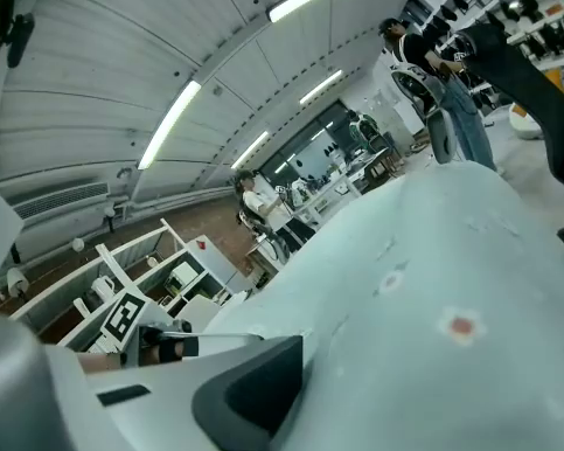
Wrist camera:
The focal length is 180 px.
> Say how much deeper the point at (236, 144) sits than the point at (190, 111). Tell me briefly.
Close to 5.1 ft.
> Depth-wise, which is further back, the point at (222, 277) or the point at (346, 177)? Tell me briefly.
I think the point at (222, 277).
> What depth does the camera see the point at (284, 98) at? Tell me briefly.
Depth: 11.3 ft.
